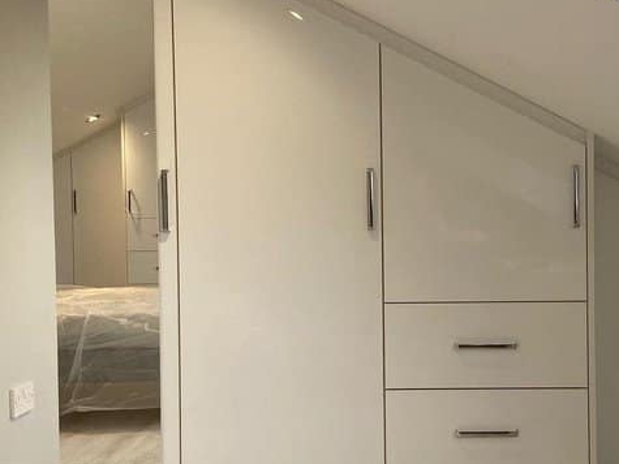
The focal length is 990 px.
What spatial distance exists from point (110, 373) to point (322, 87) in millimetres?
998

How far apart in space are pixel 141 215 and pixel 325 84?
63 centimetres

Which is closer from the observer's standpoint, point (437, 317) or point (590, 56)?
point (590, 56)

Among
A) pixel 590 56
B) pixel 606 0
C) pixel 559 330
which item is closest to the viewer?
pixel 606 0

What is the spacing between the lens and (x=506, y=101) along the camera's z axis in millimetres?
2725

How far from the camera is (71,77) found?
2814mm

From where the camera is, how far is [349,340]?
278 cm

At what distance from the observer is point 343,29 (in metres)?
2.77

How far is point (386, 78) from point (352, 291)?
1.98 ft

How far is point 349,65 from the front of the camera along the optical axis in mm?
2768

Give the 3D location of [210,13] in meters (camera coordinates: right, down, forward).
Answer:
(-0.27, -0.61, 2.80)

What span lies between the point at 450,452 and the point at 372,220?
692mm

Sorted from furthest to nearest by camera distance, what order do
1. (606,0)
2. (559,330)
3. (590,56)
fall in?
(559,330) > (590,56) > (606,0)

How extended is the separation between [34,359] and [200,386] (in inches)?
18.4

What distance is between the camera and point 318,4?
2.77 m

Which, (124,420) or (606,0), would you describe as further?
(124,420)

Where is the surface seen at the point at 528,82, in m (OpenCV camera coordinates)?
(0.56, -0.39, 2.51)

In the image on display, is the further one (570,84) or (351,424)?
(351,424)

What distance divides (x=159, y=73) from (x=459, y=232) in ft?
3.13

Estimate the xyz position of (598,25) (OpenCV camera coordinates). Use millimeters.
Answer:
(528, -378, 1769)

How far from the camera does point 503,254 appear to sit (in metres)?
2.74

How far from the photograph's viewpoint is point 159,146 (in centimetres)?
283

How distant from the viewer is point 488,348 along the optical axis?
2751mm
